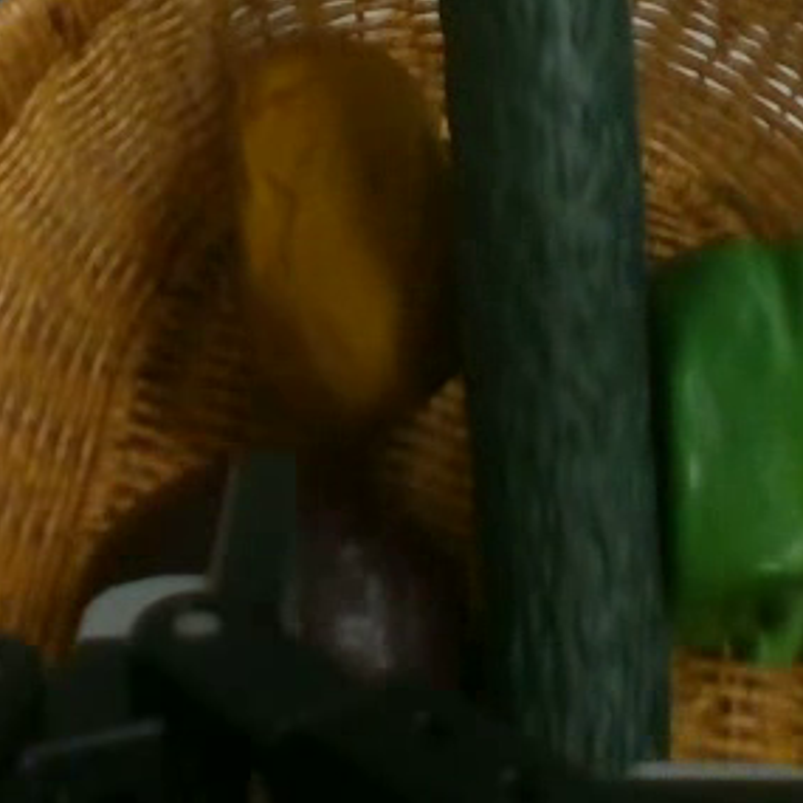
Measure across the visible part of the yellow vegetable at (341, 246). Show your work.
Physical span: about 9.3 cm
Edges: (330, 31), (351, 439)
Apparent span = sqrt((351 - 330)^2 + (439 - 31)^2) = 409 px
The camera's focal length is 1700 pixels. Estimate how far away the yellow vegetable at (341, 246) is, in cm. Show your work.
Depth = focal length * physical span / apparent span = 1700 * 9.3 / 409 = 38.7 cm
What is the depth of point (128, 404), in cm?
39.2
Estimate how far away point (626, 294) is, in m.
0.32
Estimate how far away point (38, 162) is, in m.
0.38
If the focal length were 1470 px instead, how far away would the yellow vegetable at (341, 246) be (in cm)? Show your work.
Depth = focal length * physical span / apparent span = 1470 * 9.3 / 409 = 33.4 cm
